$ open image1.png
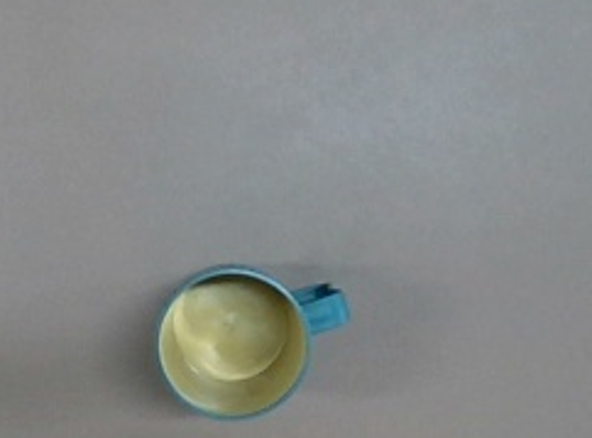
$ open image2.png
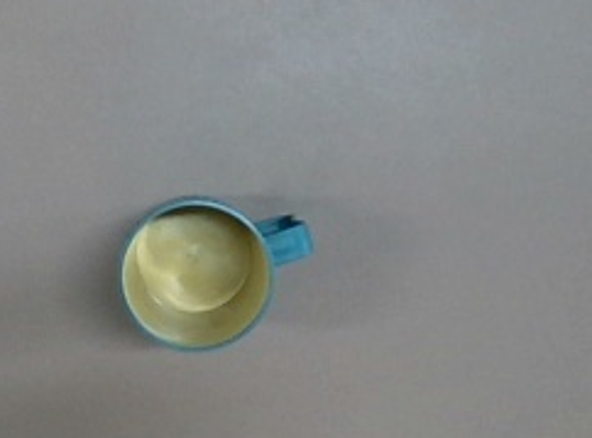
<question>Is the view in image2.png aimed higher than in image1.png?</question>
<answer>No</answer>
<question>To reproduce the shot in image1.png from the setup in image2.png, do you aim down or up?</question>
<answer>Up</answer>
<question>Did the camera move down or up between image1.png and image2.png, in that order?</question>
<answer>Down</answer>
